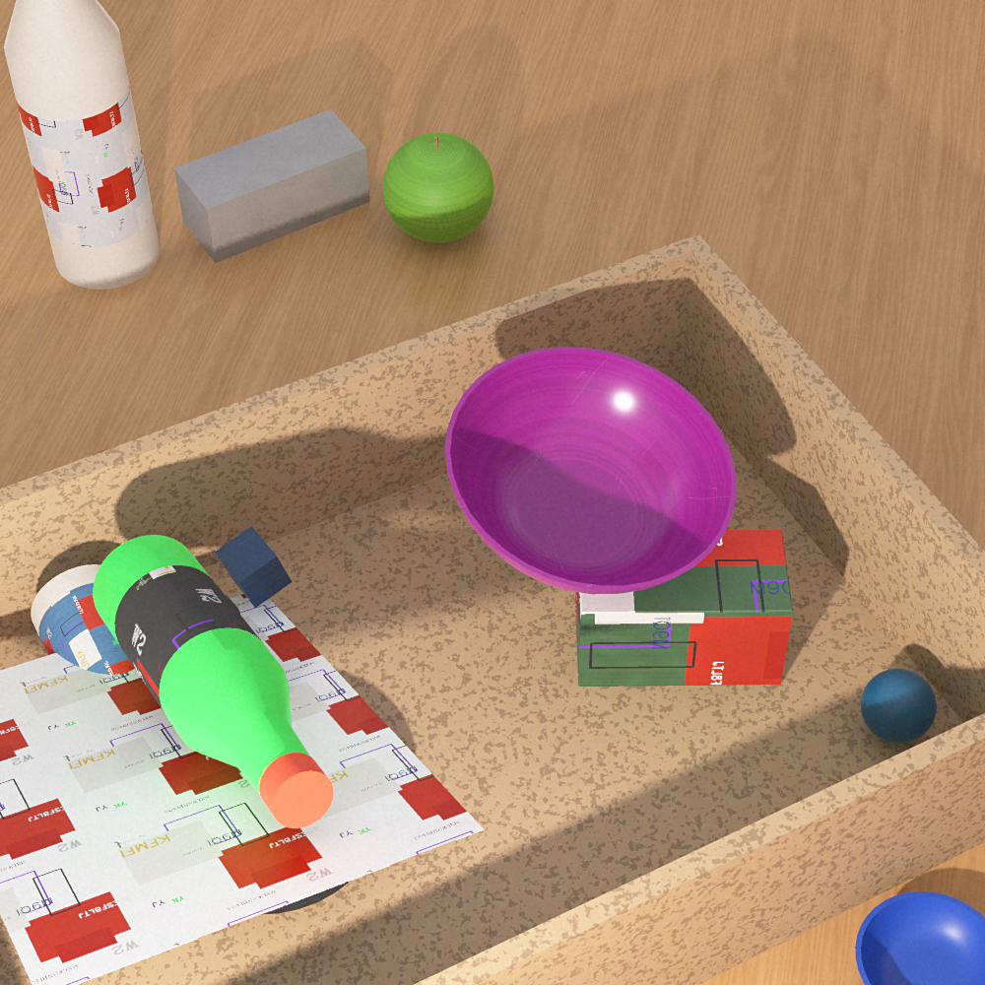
Tell me the distance from the viewpoint to the block at [253, 566]. No need to be exact. Write numbers in words.
forty-three inches
Tell me the distance from the viewpoint to the box at [694, 622]. No need to be exact. Write numbers in words.
forty-three inches
Tell me the distance from the viewpoint to the spot at [439, 721]. No need to be exact. Write numbers in words.
forty-five inches
